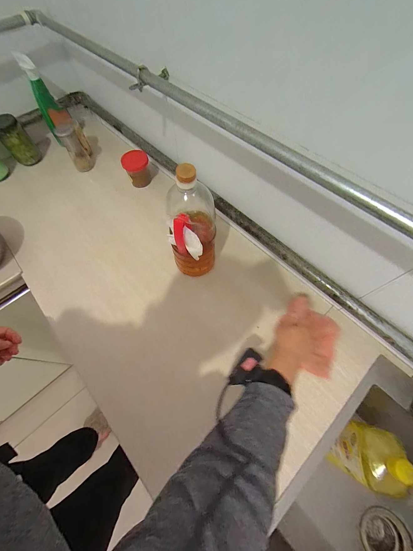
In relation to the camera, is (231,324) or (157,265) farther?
(157,265)

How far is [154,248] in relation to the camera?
24.75 inches

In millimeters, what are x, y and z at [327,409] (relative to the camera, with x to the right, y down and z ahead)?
(245, 273, 449)

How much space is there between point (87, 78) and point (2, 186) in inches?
19.99

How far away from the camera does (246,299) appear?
55.9cm

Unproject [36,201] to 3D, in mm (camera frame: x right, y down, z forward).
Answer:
(-652, -280, 807)

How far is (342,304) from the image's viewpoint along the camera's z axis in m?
0.463

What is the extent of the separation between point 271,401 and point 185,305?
0.298 metres

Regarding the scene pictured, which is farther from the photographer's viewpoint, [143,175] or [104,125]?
[104,125]

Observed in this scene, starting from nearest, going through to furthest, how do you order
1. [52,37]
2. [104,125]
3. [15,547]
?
[15,547]
[52,37]
[104,125]

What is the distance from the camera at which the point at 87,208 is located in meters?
0.759

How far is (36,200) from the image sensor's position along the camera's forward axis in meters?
0.807

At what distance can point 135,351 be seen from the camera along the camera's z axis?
50.0 centimetres

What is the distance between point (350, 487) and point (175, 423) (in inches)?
19.48

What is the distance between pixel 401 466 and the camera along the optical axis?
0.386 metres

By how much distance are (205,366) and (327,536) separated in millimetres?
497

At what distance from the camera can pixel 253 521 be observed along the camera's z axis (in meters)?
0.213

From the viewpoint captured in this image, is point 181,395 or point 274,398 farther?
point 181,395

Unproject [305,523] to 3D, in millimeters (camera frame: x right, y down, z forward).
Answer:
(237, 598, 528)

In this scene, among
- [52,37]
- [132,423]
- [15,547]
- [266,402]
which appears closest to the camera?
[15,547]

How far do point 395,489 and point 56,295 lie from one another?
33.56 inches

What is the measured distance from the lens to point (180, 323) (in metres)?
0.533

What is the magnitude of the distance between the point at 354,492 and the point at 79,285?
0.881m
